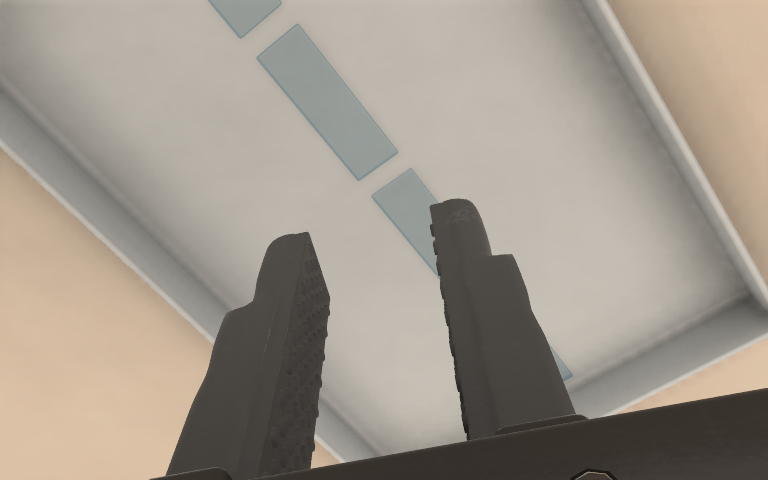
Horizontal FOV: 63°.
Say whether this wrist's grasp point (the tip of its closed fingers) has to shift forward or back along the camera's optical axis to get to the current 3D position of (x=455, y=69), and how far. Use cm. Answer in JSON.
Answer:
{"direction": "forward", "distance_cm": 13.5}

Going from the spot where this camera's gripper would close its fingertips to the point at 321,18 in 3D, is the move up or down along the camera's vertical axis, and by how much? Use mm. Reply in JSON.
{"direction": "up", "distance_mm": 101}

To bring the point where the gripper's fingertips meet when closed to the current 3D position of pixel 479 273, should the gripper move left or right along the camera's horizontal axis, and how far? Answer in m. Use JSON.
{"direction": "right", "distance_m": 0.019}

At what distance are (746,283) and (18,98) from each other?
37.3 cm

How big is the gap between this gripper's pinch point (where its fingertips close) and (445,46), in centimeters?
16.1

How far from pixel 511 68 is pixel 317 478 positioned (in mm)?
254

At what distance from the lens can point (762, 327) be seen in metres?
0.320

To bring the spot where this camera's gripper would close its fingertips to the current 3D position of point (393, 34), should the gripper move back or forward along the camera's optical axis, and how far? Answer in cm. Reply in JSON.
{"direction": "forward", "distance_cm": 12.9}

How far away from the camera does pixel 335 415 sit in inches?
14.89

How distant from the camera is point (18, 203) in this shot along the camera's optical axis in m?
0.326

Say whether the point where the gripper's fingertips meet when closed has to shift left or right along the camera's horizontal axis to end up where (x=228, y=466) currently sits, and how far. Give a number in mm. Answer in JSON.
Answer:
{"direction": "left", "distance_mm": 20}

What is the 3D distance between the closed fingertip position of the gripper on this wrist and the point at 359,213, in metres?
0.170

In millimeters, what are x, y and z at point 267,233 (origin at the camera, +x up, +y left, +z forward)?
(3, 61, 328)

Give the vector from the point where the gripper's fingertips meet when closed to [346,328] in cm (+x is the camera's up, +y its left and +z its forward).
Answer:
(-4.7, 2.0, 20.2)

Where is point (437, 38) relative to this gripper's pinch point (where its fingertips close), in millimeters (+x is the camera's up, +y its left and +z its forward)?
(93, -25, 129)

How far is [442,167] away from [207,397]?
0.225m

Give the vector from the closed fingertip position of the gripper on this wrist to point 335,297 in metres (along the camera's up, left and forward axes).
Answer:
(-0.028, 0.025, 0.193)

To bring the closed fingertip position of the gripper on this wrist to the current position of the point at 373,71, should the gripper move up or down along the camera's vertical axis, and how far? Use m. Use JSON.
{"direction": "up", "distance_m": 0.080}

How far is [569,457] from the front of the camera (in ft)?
0.196

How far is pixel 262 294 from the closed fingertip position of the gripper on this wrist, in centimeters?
3.5
